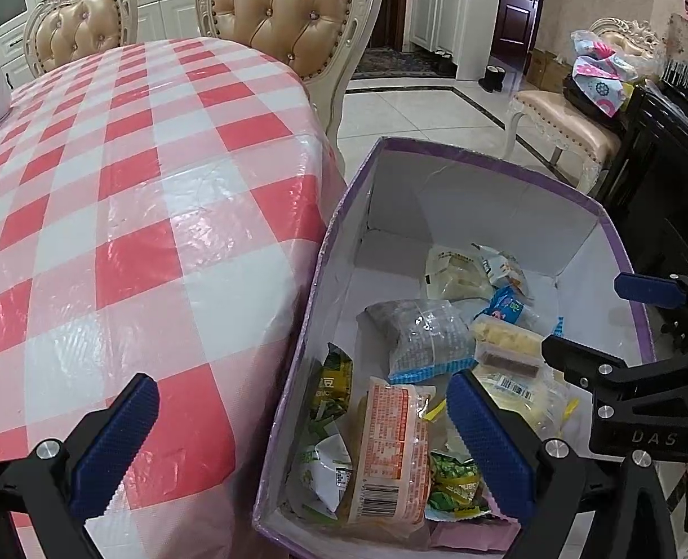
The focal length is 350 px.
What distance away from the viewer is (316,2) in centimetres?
60.3

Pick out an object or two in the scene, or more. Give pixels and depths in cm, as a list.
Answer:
- desk (88,197): 21.8 cm

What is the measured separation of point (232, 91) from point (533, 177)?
0.33 meters

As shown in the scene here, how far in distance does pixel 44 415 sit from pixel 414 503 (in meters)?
0.22

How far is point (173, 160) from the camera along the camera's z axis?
0.805 feet

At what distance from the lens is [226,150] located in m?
0.25

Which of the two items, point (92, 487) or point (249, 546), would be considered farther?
point (249, 546)

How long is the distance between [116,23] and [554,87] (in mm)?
3500

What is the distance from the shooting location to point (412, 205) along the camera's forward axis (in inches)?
13.36

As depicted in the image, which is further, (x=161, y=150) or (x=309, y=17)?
(x=309, y=17)

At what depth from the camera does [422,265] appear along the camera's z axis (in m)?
0.35

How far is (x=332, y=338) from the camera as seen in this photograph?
277 millimetres

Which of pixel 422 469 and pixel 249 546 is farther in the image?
pixel 422 469

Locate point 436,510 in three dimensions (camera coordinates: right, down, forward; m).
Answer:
(0.067, 0.154, 0.191)

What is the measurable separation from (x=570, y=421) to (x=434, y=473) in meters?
0.17

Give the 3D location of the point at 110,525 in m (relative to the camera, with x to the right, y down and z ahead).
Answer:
(-0.094, 0.106, 0.093)

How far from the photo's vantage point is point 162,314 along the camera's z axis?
0.16 meters

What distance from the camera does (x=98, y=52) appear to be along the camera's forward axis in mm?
801
